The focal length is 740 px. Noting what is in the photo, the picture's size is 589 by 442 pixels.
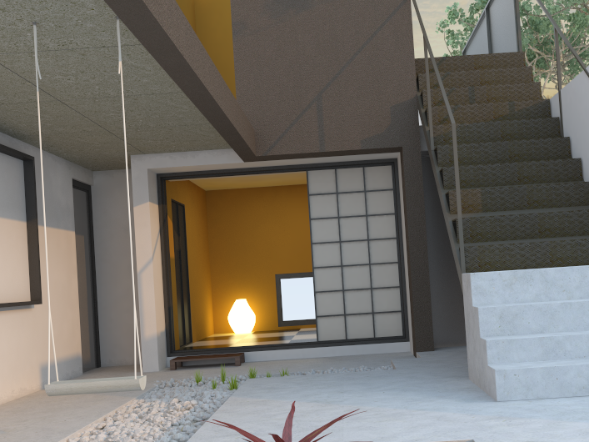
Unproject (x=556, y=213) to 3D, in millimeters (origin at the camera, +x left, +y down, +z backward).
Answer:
(-1909, -53, -5258)

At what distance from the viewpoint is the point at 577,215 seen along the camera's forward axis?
5243mm

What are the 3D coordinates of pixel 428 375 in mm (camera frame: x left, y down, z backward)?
(-980, 1129, -5280)

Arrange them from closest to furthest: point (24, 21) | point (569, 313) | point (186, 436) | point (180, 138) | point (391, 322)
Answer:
1. point (24, 21)
2. point (186, 436)
3. point (569, 313)
4. point (180, 138)
5. point (391, 322)

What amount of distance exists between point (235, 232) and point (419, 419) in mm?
7132

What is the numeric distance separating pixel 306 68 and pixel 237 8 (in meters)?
0.89

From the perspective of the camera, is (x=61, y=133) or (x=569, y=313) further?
(x=61, y=133)

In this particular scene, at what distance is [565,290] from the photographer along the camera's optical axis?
4.64 metres

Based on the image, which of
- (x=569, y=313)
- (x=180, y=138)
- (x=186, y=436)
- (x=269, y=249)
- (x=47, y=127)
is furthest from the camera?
(x=269, y=249)

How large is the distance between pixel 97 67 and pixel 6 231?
7.05ft

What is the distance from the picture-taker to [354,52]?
7193mm

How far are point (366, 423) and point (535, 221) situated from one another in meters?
2.32

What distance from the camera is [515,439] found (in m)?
3.13

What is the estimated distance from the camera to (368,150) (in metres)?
7.20

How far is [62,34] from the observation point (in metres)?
4.01

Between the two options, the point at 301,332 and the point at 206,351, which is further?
the point at 301,332

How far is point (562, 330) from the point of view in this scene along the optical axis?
443 centimetres

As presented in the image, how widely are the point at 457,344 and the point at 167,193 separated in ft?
11.8

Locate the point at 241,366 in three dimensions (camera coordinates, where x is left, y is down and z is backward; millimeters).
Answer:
(529, 1448, -7300)

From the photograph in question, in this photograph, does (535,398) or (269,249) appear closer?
(535,398)

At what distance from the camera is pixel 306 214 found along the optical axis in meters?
10.6

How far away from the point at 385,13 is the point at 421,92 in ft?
2.91

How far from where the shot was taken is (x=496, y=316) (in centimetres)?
447
